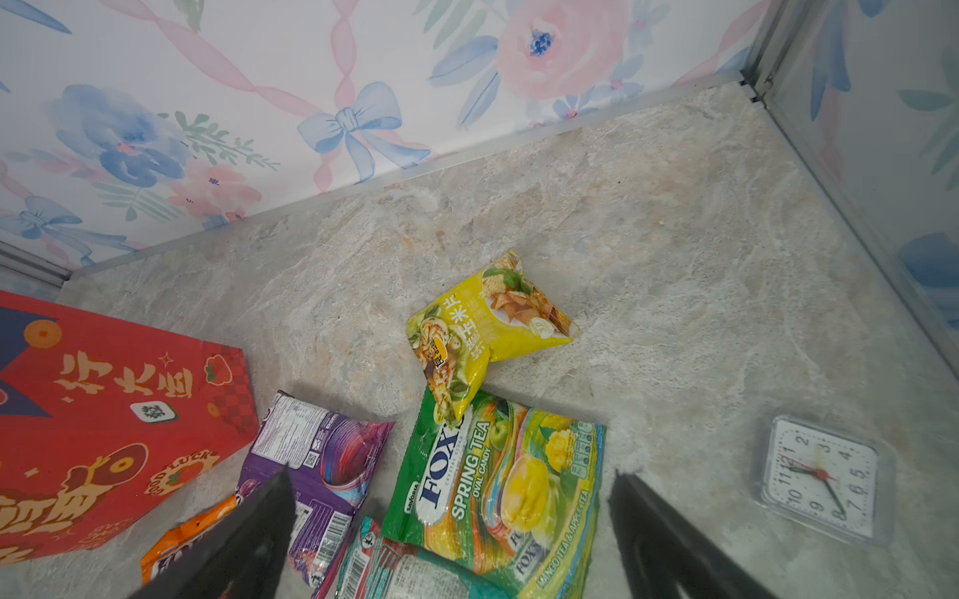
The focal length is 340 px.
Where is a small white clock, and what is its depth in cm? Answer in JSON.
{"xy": [827, 479], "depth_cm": 21.7}
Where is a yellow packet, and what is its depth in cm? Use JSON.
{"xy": [494, 319], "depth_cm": 30.5}
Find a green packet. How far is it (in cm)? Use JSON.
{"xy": [494, 502], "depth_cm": 26.2}
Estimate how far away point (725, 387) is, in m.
0.273
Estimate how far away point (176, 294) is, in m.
0.523
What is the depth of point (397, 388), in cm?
35.6
